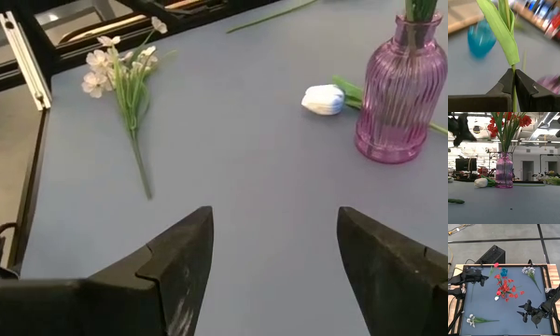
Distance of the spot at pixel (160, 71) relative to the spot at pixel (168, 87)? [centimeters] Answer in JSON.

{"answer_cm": 5.0}

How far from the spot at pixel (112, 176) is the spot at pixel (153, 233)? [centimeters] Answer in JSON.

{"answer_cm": 9.8}

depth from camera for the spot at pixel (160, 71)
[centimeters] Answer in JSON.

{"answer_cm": 47.3}

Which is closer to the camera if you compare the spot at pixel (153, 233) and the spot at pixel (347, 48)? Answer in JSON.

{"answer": "spot at pixel (153, 233)"}

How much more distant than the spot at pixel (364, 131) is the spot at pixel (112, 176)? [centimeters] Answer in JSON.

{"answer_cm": 7.1}

